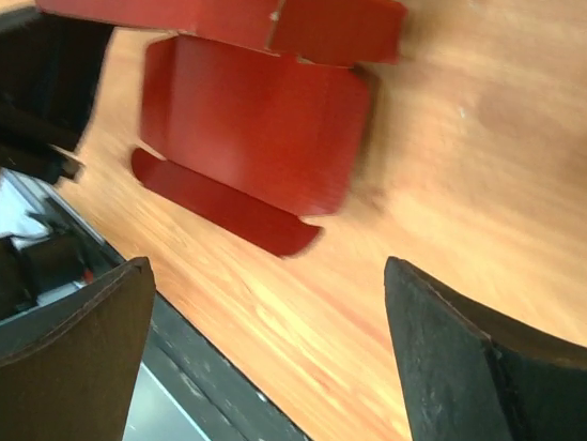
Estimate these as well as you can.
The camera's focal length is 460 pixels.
Taking depth into account, the point at (299, 142) and the point at (53, 193) are 18.2 inches apart.
Between the point at (202, 373) and the point at (53, 193), the object deeper in the scene is the point at (53, 193).
Looking at the point at (112, 294) and the point at (300, 186), what sits nearer the lens is the point at (112, 294).
Checking the point at (299, 142) against the point at (225, 400), the farther from the camera turns out to be the point at (225, 400).
Along the camera's viewing axis, the point at (237, 244) is 12.9 inches out.
